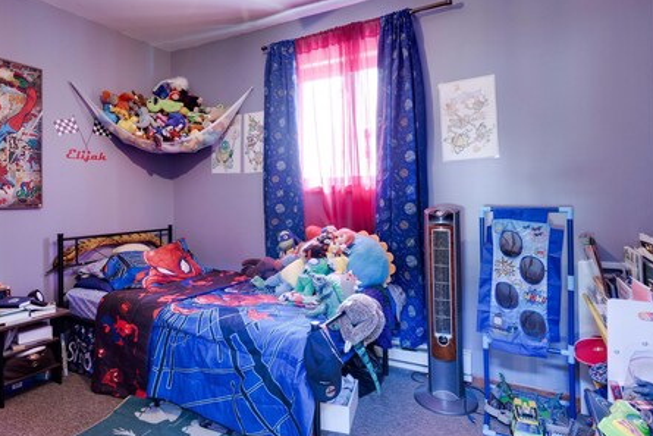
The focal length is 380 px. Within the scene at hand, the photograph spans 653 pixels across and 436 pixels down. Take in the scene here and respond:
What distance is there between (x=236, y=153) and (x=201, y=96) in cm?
74

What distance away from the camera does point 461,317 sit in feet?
8.64

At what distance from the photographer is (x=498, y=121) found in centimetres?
260

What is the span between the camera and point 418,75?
108 inches

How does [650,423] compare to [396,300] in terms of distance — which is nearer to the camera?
[650,423]

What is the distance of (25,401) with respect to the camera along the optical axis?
2.29 meters

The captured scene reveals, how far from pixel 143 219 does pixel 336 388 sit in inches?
103

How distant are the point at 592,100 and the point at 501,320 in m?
1.42

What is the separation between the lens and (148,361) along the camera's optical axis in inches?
90.0

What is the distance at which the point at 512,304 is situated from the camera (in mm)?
2289

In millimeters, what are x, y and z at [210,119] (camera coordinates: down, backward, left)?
(-898, -3372, 1070)

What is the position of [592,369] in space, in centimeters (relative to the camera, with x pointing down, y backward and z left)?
(65, -176, -113)

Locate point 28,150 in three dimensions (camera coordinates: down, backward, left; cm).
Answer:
(-51, -265, 223)

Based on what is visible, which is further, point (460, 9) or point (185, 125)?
point (185, 125)

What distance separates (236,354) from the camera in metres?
1.99

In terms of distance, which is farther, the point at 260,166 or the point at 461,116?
the point at 260,166

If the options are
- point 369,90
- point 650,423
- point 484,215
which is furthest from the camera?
point 369,90

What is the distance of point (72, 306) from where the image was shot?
2711 mm

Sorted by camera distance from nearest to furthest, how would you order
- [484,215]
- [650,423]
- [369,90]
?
1. [650,423]
2. [484,215]
3. [369,90]

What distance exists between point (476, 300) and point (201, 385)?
187cm

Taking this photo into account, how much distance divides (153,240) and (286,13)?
238 centimetres

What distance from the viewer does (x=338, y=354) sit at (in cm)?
188

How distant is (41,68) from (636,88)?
3976 millimetres
